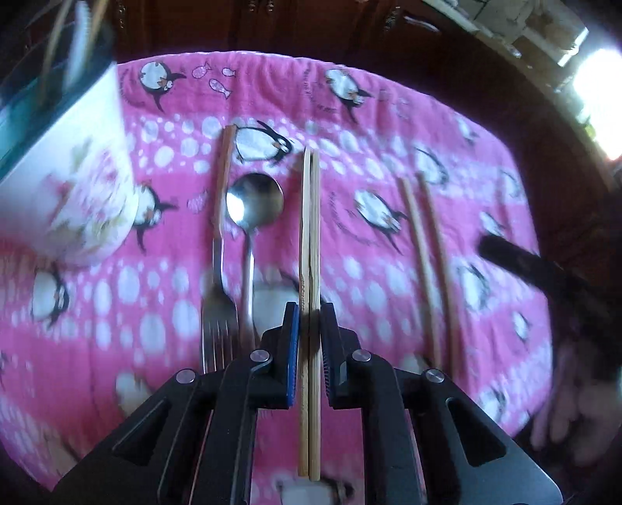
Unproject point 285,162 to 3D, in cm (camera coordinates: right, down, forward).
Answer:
(-1.9, -7.8, 19.2)

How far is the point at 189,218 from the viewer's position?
0.500 ft

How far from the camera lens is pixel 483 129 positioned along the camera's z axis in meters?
0.27

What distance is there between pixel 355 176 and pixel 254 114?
0.365 ft

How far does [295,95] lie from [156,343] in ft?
0.77

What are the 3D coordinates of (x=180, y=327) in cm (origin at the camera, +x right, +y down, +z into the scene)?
(-7.7, 4.4, 12.6)

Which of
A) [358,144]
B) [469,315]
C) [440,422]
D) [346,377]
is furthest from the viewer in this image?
[358,144]

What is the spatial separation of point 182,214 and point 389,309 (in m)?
0.16

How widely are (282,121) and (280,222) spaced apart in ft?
0.35

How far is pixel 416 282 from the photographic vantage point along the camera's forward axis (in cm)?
18.1

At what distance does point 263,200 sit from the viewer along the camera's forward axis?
16.3cm

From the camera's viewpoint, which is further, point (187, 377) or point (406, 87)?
point (406, 87)

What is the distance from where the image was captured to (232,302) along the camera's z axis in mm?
141

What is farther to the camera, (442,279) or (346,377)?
(442,279)

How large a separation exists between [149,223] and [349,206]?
15.6 cm

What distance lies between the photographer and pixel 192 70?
0.518 ft

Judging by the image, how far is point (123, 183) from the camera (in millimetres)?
111

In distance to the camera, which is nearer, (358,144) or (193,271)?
(193,271)

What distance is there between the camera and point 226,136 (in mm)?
183

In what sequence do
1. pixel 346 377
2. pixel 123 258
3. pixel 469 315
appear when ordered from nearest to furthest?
pixel 346 377 → pixel 123 258 → pixel 469 315

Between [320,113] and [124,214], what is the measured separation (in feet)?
0.63

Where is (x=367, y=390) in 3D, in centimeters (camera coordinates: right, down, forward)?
(1.8, 4.1, 6.2)

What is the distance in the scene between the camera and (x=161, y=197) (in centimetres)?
15.2
